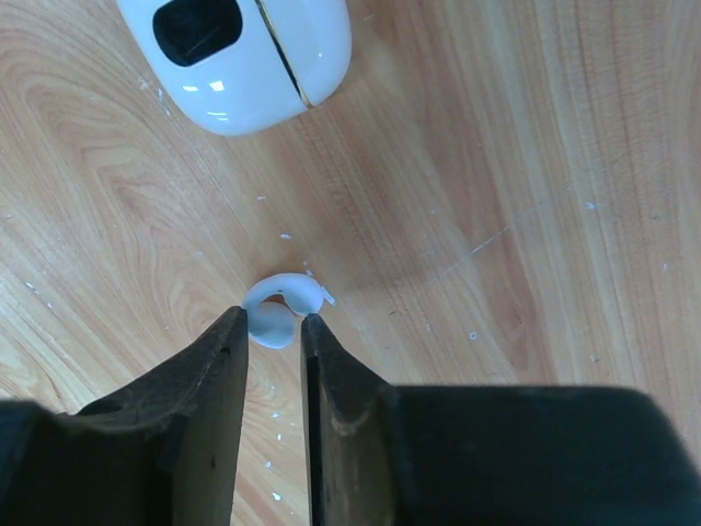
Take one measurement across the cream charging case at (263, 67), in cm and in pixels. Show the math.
Actual size ≈ 4.3 cm
Endpoints: (152, 67), (346, 67)
Size in pixels = 346 - 152 = 194 px
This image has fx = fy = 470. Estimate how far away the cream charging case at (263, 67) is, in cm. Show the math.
Distance from the camera = focal length · actual size / size in pixels = 470 · 4.3 / 194 = 10.4 cm
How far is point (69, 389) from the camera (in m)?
0.19
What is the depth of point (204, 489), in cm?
8.2
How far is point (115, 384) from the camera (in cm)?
19.1
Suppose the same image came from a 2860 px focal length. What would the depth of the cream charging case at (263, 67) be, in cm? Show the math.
Distance from the camera = focal length · actual size / size in pixels = 2860 · 4.3 / 194 = 63.4 cm
